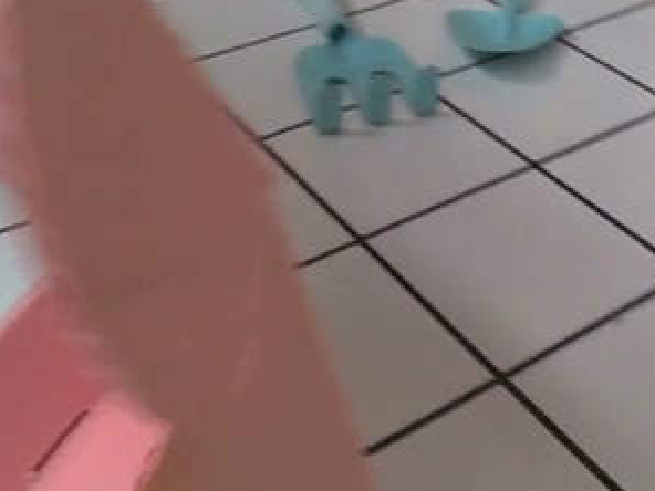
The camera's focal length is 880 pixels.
Prompt: Which is closest to the camera between the spot at (251, 215) and the spot at (118, 481)?
Response: The spot at (251, 215), it seems.

Prompt: What's the difference between how far the spot at (377, 217) is and how far the spot at (560, 408) is from the camera?
Response: About 9.5 centimeters.

Prompt: In terms of distance from the camera, by what margin does the spot at (233, 87) exceed the spot at (591, 326)?
Response: About 16.7 centimeters.

Prompt: the camera and the spot at (538, 140) less than 20 centimeters apart? (Y/N)
Response: N

Prompt: How far off is the spot at (118, 481) from the spot at (591, 326)?
Response: It comes to 18.3 centimeters.

